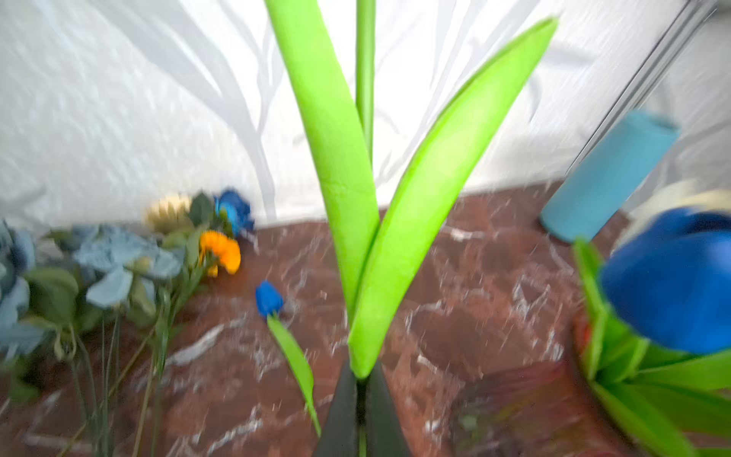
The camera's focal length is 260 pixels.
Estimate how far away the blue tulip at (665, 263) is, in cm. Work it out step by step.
Physical span ≈ 4.0 cm
Opposite edges: (665, 211), (665, 346)
Span in the image = 346 - 211 = 135 px
Depth = focal length * physical span / span in the image = 260 * 4.0 / 135 = 7.7 cm
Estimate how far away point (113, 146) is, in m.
0.35
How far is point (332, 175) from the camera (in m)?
0.07
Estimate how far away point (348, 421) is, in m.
0.07
